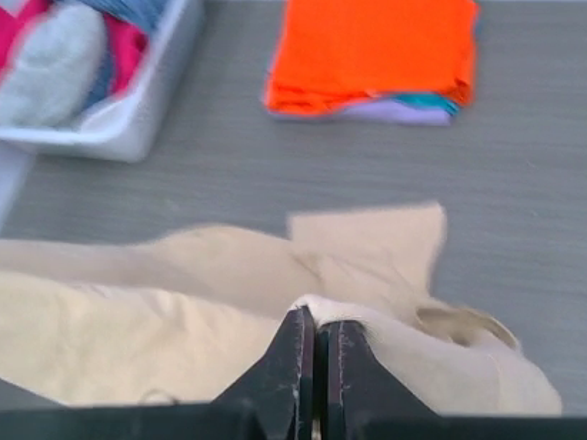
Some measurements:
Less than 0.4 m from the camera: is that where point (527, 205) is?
No
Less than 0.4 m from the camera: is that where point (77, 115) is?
No
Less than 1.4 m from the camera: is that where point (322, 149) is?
Yes
